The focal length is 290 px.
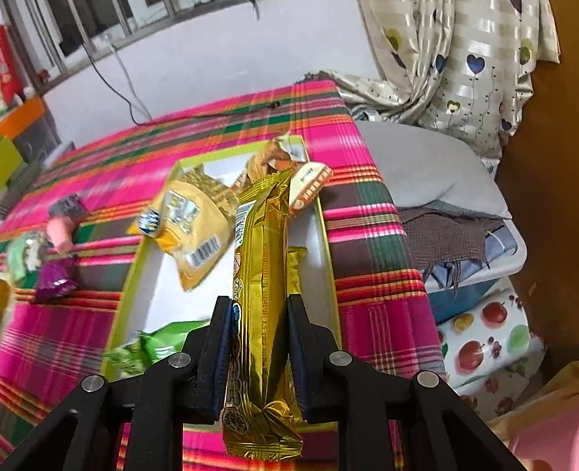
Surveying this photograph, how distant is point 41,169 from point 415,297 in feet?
3.16

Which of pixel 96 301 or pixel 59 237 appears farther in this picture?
pixel 59 237

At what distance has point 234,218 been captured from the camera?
0.779 ft

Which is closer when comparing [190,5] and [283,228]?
[283,228]

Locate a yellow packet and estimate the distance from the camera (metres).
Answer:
(188,220), 0.224 metres

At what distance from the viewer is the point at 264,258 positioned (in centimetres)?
11.8

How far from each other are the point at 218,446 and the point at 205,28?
797mm

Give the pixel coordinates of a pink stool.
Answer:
(577, 436)

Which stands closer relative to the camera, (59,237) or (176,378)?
(176,378)

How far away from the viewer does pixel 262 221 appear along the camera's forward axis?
128 millimetres

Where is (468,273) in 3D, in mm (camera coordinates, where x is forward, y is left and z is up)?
(500, -364, -77)

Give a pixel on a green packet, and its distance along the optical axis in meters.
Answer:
[160, 342], 0.146 meters

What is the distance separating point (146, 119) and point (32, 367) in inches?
29.99

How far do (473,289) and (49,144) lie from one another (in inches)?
52.88

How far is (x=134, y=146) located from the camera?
0.49 metres

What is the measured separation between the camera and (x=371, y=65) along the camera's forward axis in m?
0.65

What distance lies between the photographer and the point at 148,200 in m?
0.34

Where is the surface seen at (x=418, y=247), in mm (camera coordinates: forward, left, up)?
(532, -256, -25)

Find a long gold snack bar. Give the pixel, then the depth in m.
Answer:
[261,285], 0.112 m

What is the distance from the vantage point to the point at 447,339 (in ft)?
2.25

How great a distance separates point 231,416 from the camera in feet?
0.29
